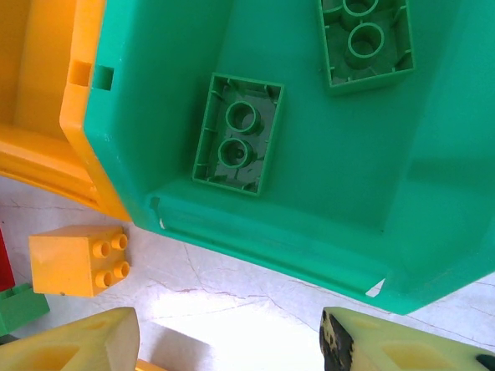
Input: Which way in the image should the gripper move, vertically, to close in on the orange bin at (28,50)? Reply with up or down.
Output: up
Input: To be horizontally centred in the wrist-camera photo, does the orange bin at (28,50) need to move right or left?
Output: right
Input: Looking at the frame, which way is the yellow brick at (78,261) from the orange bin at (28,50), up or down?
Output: down
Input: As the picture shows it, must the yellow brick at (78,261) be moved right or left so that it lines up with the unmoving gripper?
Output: right
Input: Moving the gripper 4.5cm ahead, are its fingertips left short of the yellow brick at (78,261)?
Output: yes
